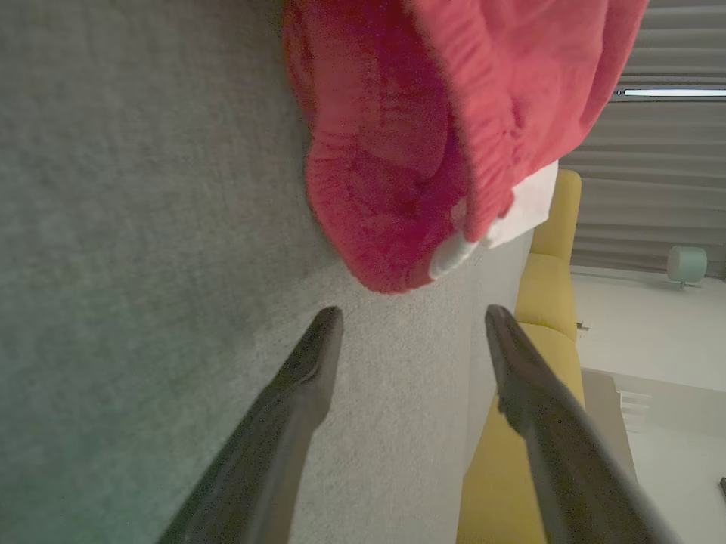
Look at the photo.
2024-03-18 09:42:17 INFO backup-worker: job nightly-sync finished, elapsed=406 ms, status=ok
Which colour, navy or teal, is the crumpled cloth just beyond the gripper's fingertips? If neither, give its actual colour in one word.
Red

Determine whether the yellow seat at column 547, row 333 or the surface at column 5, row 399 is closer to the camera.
the surface at column 5, row 399

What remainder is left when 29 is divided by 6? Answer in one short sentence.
The remainder is 5.

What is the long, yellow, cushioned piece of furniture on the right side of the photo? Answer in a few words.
A sofa

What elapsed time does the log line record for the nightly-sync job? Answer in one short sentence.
The job's elapsed time was 406 ms.

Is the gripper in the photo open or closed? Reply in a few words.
It is open

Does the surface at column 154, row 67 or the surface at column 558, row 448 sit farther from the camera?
the surface at column 154, row 67

